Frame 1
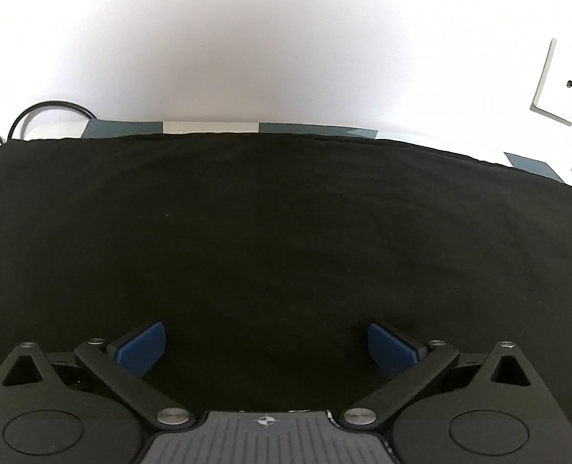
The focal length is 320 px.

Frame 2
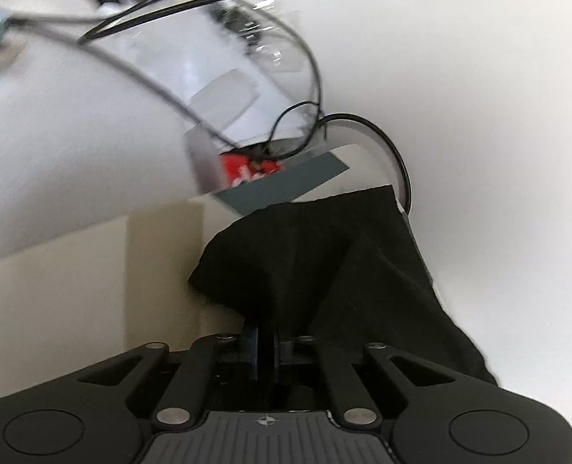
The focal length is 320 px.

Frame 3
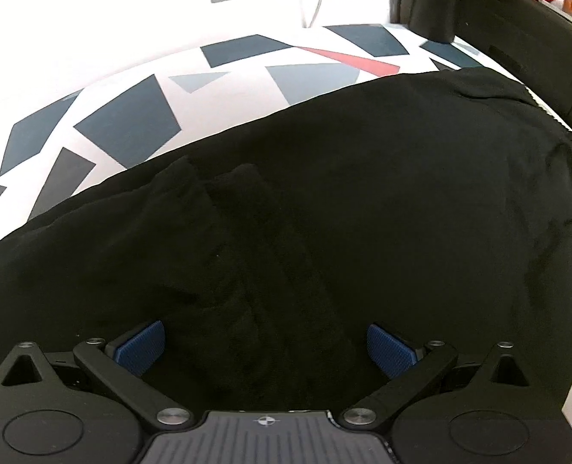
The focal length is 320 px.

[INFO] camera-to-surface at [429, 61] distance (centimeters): 36.6
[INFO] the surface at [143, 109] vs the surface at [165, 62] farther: surface at [165, 62]
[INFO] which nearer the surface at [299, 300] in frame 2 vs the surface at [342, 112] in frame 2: surface at [299, 300] in frame 2
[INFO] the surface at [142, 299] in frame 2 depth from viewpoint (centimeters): 14.2
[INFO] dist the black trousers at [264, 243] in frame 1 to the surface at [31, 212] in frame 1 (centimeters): 18.7
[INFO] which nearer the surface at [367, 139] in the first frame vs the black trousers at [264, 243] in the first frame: black trousers at [264, 243] in the first frame
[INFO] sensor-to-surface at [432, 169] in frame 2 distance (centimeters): 32.5
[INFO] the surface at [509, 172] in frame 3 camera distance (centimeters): 22.7
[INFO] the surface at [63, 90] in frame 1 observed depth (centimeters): 26.4
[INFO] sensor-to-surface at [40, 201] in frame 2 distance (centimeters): 11.5
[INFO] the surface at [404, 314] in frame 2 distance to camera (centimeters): 18.4
